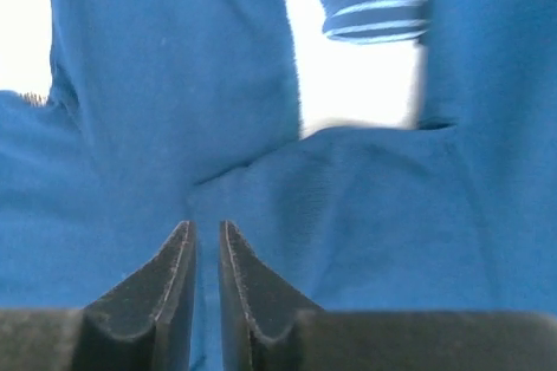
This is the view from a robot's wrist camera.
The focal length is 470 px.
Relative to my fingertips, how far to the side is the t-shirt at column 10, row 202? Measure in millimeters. Just about 111 millimeters to the left.
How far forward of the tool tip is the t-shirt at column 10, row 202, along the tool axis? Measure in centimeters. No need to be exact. 7 centimeters ahead.
